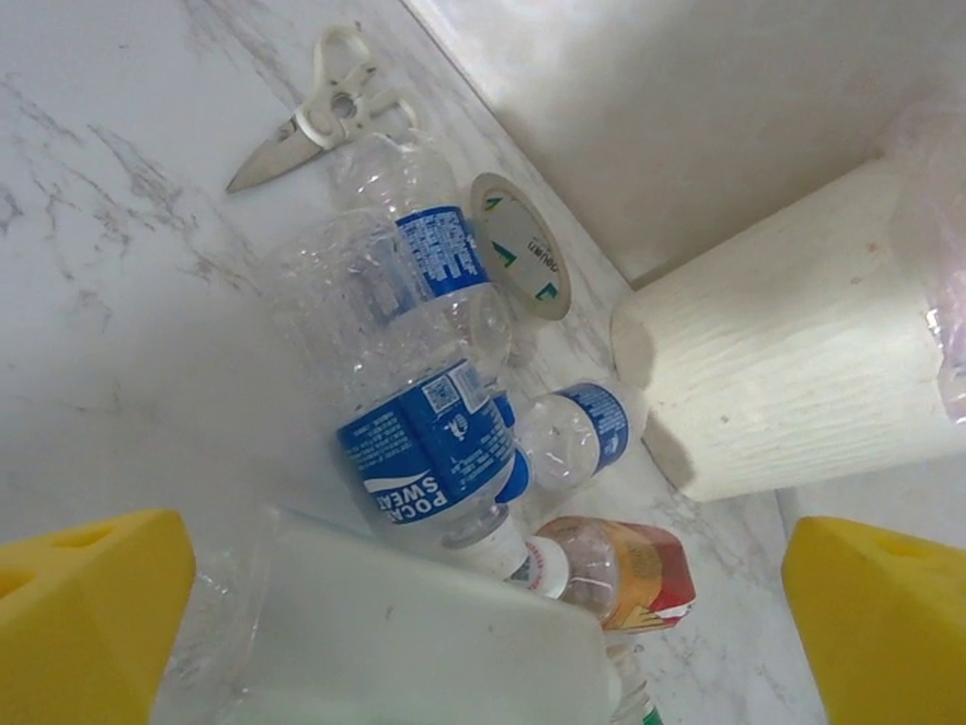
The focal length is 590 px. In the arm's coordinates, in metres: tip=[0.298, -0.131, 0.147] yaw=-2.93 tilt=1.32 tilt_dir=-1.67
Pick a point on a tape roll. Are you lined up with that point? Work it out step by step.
Tape roll: at (519, 242)
Where the gripper would land, going straight down: (110, 649)
Offset right in the picture ≈ 0.152 m
Offset up in the picture ≈ 0.278 m
Picture right, in the arm's axes = (cos(yaw), sin(yaw)) = (cos(-2.93), sin(-2.93)) = (-0.978, -0.210)
Picture up, in the arm's axes = (-sin(yaw), cos(yaw)) = (0.210, -0.978)
Move = offset right * picture right + offset up * picture up = 0.152 * (-0.978, -0.210) + 0.278 * (0.210, -0.978) = (-0.090, -0.304) m
New position = tip + move = (0.298, -0.131) + (-0.090, -0.304) = (0.208, -0.435) m
Distance to move = sqrt((-0.090)^2 + (-0.304)^2) = 0.317 m
Lined up (within 0.02 m)? 0.317 >= 0.02, so no
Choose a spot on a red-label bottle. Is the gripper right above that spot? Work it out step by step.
Red-label bottle: at (636, 567)
Where the gripper would land, going straight down: (110, 649)
Offset right in the picture ≈ 0.210 m
Offset up in the picture ≈ 0.066 m
Picture right, in the arm's axes = (cos(yaw), sin(yaw)) = (cos(-2.93), sin(-2.93)) = (-0.978, -0.210)
Picture up, in the arm's axes = (-sin(yaw), cos(yaw)) = (0.210, -0.978)
Move = offset right * picture right + offset up * picture up = 0.210 * (-0.978, -0.210) + 0.066 * (0.210, -0.978) = (-0.192, -0.109) m
New position = tip + move = (0.298, -0.131) + (-0.192, -0.109) = (0.106, -0.240) m
Distance to move = sqrt((-0.192)^2 + (-0.109)^2) = 0.221 m
Lined up (within 0.02 m)? 0.221 >= 0.02, so no
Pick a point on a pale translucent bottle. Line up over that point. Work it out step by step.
Pale translucent bottle: at (421, 642)
Where the gripper would land, going straight down: (110, 649)
Offset right in the picture ≈ 0.065 m
Offset up in the picture ≈ 0.006 m
Picture right, in the arm's axes = (cos(yaw), sin(yaw)) = (cos(-2.93), sin(-2.93)) = (-0.978, -0.210)
Picture up, in the arm's axes = (-sin(yaw), cos(yaw)) = (0.210, -0.978)
Move = offset right * picture right + offset up * picture up = 0.065 * (-0.978, -0.210) + 0.006 * (0.210, -0.978) = (-0.062, -0.020) m
New position = tip + move = (0.298, -0.131) + (-0.062, -0.020) = (0.236, -0.151) m
Distance to move = sqrt((-0.062)^2 + (-0.020)^2) = 0.065 m
Lined up before moving (within 0.02 m)? 0.065 >= 0.02, so no
